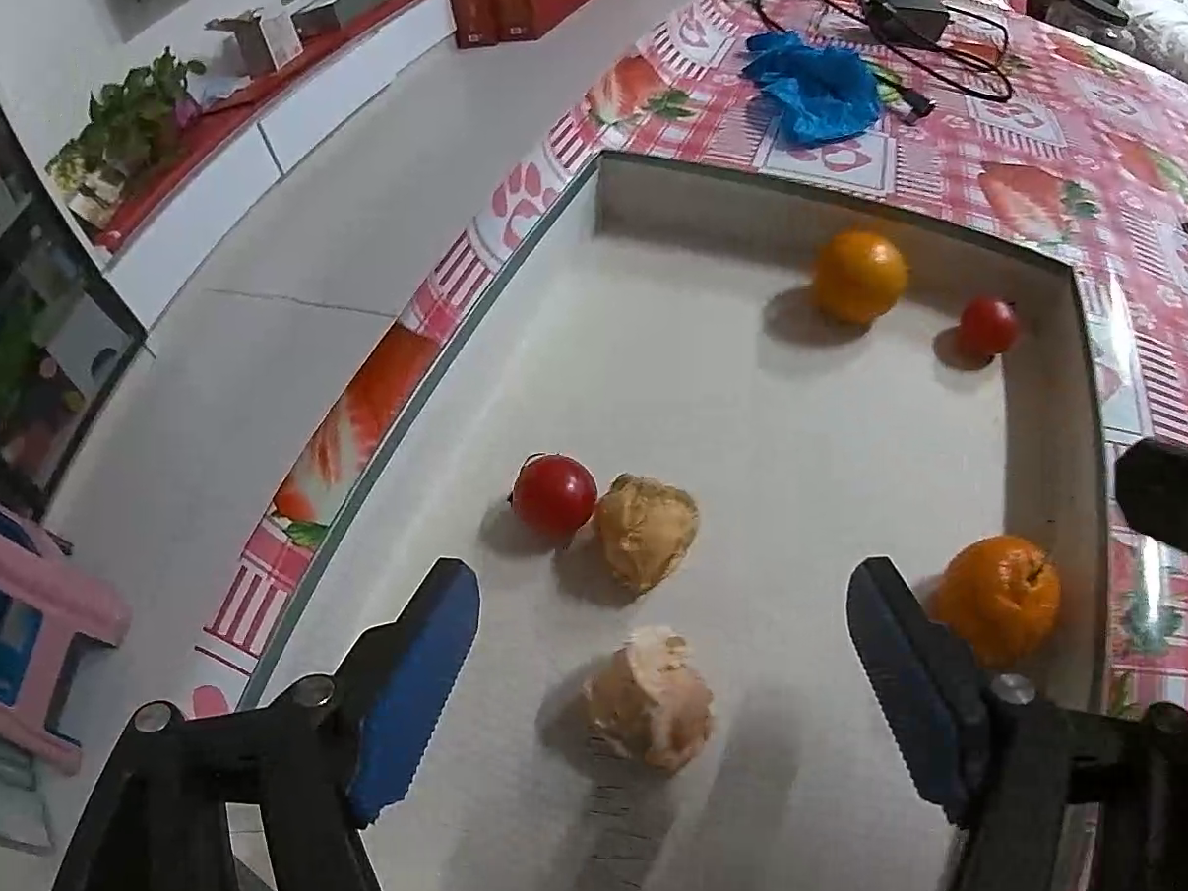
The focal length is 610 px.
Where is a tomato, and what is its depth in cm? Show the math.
Pixel: (553, 492)
Edge pixels: (516, 478), (592, 510)
Span in pixels = √((592 - 516)² + (510 - 478)²) = 82 px
True span ≈ 2.3 cm
Depth = focal length × true span / span in pixels = 610 × 2.3 / 82 = 17.1 cm
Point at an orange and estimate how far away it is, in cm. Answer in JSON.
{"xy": [996, 594], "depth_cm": 13.2}
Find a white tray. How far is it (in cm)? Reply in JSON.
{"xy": [652, 337], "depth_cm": 22.5}
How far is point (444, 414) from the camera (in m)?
0.187
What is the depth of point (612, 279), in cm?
24.4
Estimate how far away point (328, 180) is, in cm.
131.6
